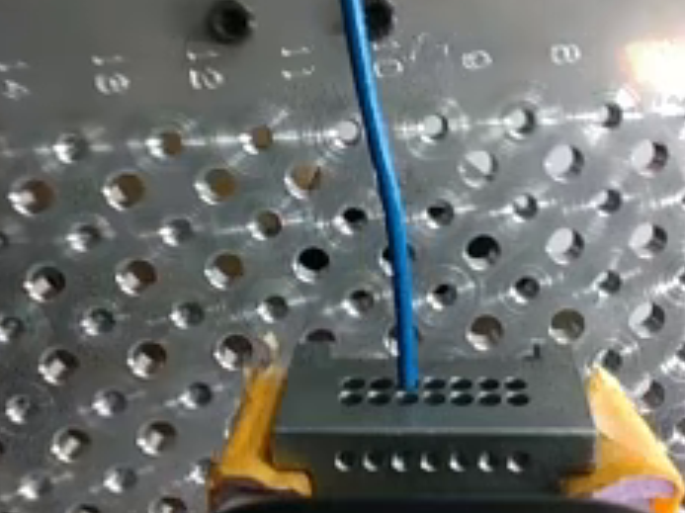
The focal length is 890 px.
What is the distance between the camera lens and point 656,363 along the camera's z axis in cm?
21.5

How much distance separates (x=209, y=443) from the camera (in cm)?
22.0

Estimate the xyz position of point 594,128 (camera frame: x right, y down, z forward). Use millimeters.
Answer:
(58, -29, 202)

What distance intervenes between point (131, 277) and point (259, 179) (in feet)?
0.126

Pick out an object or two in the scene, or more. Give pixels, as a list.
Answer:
- grey connector (437, 407)

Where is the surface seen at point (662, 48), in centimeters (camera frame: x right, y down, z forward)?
(7.2, -4.7, 19.8)

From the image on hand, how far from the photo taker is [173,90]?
20.1 centimetres

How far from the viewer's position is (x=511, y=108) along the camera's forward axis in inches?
7.92

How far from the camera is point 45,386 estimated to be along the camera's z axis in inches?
8.52

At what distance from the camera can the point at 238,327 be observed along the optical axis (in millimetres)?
213

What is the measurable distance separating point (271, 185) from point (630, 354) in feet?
0.315

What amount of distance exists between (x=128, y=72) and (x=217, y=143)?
0.078 ft

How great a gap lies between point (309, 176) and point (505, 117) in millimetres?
47

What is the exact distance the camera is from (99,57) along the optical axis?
0.200 meters

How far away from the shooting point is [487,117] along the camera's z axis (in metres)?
0.202
